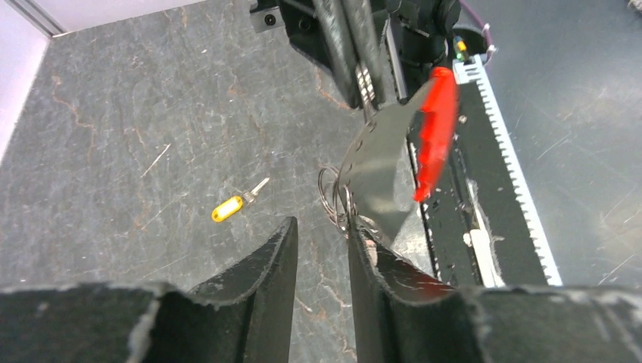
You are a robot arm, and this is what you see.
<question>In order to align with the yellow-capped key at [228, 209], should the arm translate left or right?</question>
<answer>left</answer>
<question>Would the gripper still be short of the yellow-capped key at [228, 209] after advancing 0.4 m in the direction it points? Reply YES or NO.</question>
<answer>NO</answer>
